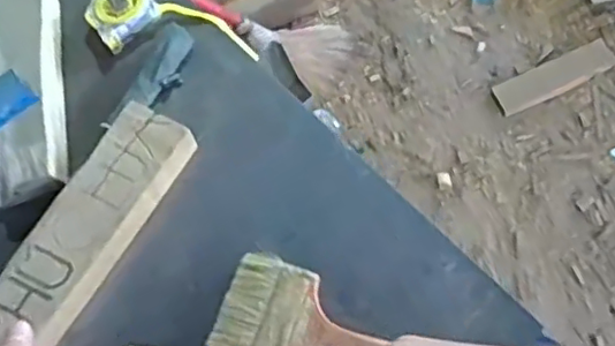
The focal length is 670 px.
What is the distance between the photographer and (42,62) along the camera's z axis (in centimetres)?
69.4

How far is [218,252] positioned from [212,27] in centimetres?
25.4

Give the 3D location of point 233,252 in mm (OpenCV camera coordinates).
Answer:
(-66, 70, 620)

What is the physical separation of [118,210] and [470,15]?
1.220 metres

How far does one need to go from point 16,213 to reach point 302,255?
0.281 m

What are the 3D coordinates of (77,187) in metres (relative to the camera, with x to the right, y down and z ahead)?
(-0.208, 0.011, 0.628)

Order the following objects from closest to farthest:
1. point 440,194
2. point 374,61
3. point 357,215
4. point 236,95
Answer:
point 357,215 < point 236,95 < point 440,194 < point 374,61

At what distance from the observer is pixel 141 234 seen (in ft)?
2.062

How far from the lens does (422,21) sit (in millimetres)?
1622

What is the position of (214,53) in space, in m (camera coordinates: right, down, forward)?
(-0.097, -0.128, 0.709)

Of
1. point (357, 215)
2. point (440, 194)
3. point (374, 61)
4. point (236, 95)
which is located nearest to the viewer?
point (357, 215)

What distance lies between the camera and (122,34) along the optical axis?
71.7 cm

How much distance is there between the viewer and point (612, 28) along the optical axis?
152.5 centimetres

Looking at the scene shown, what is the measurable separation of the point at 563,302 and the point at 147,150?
95.5cm

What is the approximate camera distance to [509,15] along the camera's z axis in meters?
1.581

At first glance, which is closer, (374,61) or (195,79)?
(195,79)

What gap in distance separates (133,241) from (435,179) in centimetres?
91.8

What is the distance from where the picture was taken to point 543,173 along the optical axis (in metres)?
1.406

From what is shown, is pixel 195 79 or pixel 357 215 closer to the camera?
pixel 357 215

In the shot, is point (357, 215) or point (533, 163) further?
point (533, 163)

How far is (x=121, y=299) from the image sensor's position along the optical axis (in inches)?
23.66

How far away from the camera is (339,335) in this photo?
569 mm

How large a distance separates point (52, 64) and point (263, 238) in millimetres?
296
